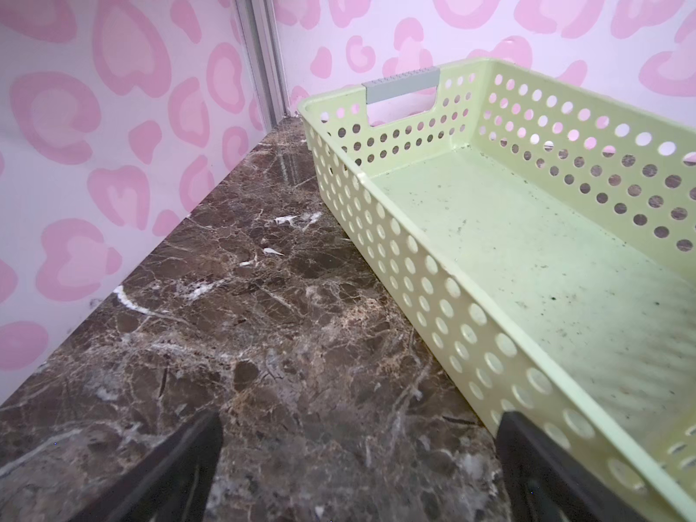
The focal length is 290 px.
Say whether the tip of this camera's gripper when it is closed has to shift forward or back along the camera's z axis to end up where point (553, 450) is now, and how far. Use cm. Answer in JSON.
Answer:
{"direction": "back", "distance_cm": 2.0}

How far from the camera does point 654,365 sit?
0.17 metres

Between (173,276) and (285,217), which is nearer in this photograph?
(173,276)

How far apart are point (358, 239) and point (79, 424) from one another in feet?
0.65

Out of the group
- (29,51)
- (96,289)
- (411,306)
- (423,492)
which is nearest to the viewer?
(423,492)

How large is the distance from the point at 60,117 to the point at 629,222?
0.44 meters

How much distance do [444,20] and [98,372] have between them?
1.414 ft

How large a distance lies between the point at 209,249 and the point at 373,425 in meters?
0.19

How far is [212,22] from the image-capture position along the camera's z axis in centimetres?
31.9

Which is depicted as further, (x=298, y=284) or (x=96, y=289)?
(x=96, y=289)

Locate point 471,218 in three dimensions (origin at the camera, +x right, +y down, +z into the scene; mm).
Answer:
(112, -36, 261)

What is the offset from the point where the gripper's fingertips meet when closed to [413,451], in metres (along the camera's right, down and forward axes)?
(0.030, 0.042, 0.055)

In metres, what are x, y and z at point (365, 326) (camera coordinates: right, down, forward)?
(0.012, 0.042, 0.199)

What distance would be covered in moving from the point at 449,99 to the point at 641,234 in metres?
0.19

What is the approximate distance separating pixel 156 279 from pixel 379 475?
21.4 cm

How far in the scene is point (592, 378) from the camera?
16.6 cm

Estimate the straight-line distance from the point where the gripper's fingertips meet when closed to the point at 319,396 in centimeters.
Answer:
8.2

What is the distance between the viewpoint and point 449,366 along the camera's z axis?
163mm

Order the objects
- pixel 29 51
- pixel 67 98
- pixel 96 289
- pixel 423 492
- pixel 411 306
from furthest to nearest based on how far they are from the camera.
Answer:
pixel 96 289
pixel 67 98
pixel 29 51
pixel 411 306
pixel 423 492

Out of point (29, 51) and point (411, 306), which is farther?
point (29, 51)

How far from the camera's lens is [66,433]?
169 millimetres

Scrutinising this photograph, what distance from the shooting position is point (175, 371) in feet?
0.62

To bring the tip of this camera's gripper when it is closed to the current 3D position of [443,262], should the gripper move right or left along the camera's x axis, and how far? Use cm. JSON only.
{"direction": "right", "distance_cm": 3.7}

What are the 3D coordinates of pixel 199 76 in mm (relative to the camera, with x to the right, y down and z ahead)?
(-159, -185, 318)

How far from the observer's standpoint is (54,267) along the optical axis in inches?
9.35

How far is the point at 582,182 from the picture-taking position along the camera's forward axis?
23.8 centimetres

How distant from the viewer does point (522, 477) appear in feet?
0.28
